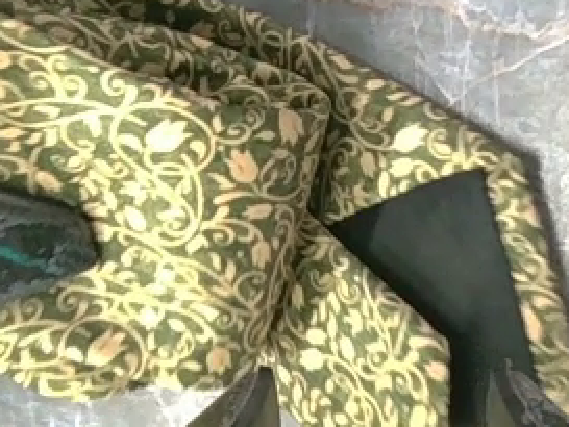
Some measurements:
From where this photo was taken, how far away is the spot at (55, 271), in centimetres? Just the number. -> 17.3
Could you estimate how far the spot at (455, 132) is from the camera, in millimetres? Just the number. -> 172
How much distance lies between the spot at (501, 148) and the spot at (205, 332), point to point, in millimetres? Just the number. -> 67
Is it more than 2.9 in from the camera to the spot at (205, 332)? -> Yes.
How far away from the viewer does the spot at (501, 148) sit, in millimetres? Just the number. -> 169
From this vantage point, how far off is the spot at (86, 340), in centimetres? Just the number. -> 18.3
